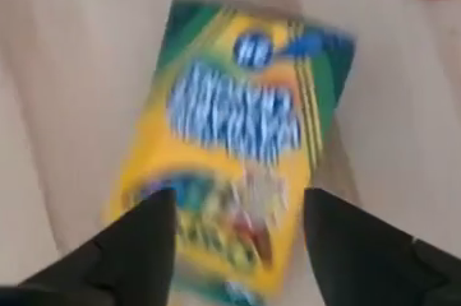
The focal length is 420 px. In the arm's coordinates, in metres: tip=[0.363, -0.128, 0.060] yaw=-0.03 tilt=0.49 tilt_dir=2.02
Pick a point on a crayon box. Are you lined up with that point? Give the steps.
Crayon box: at (233, 147)
Where the gripper would land: (260, 199)
Error right in the picture ≈ -0.010 m
Error up in the picture ≈ 0.019 m
Picture right, in the arm's axes = (cos(yaw), sin(yaw)) = (cos(-0.03), sin(-0.03)) = (1.000, -0.030)
Picture up, in the arm's axes = (-sin(yaw), cos(yaw)) = (0.030, 1.000)
Move = error right · picture right + error up · picture up = -0.010 · (1.000, -0.030) + 0.019 · (0.030, 1.000) = (-0.009, 0.019) m
New position = tip + move = (0.363, -0.128) + (-0.009, 0.019) = (0.354, -0.109) m
Length of the move = √((-0.009)² + 0.019²) = 0.021 m
Lined up (within 0.02 m)? 0.021 ≥ 0.02, so no
